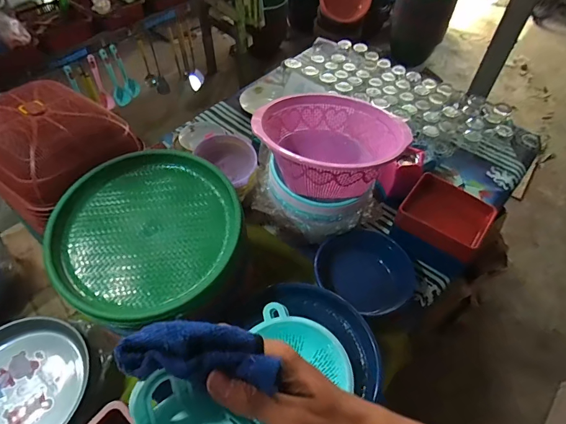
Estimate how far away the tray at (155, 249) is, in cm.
79.1
